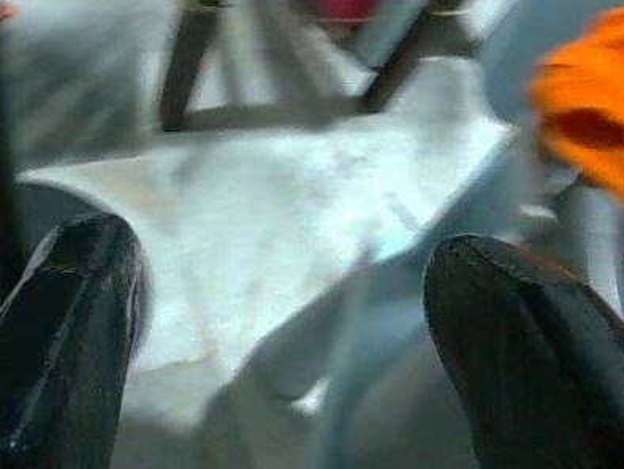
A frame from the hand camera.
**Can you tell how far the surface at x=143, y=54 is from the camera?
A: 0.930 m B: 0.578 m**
A

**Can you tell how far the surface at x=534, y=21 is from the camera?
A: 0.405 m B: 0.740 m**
A

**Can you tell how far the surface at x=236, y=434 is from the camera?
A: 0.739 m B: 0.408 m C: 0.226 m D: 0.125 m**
A

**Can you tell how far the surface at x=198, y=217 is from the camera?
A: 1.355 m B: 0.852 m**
B

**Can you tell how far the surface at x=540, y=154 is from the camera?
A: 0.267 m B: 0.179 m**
A

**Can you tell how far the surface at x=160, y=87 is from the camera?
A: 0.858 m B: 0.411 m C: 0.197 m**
A

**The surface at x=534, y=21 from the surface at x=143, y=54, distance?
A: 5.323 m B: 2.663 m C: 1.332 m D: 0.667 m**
D

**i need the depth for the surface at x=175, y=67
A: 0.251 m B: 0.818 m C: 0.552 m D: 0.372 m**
B

